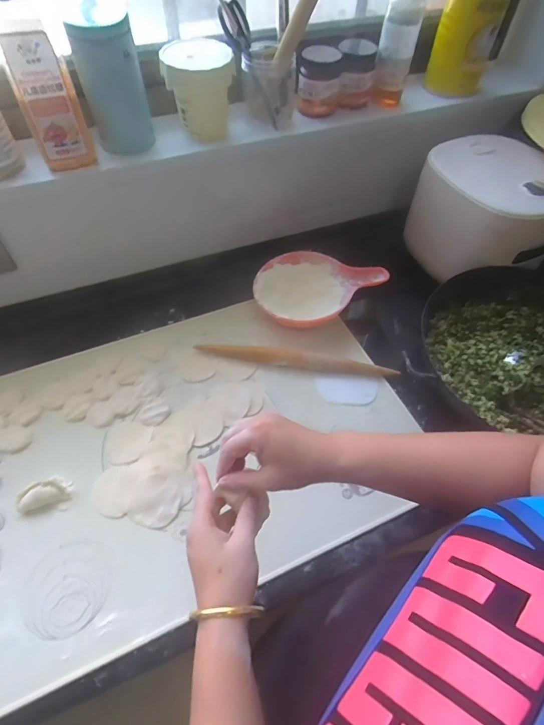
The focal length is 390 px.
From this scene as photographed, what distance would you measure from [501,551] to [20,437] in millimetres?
619

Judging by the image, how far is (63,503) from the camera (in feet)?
1.731

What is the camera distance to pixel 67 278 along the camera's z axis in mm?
709

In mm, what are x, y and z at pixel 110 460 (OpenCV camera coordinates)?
(-230, 140, 563)

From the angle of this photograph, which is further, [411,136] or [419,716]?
[411,136]

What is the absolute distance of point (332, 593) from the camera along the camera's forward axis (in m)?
0.474

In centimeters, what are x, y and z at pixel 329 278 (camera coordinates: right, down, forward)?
(10.6, -15.7, 73.2)

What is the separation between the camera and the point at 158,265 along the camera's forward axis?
0.799 metres

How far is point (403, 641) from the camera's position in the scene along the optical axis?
207mm

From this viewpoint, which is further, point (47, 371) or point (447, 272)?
point (447, 272)

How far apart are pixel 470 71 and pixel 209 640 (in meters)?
1.039

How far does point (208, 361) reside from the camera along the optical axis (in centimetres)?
66.4

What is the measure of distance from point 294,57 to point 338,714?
0.765m

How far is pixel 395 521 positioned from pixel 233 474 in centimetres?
27.0

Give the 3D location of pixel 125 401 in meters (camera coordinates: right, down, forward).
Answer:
(-0.229, 0.061, 0.617)

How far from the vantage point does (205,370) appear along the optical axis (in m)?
0.657

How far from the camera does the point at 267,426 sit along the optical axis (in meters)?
0.353

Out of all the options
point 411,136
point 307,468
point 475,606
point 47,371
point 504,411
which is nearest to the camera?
point 475,606

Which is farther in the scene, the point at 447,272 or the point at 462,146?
the point at 447,272

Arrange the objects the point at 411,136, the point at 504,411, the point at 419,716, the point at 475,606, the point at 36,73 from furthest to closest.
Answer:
the point at 411,136 > the point at 504,411 > the point at 36,73 > the point at 475,606 > the point at 419,716

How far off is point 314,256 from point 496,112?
453 millimetres

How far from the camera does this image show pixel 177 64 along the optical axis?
546 millimetres

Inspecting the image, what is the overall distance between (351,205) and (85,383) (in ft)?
2.094
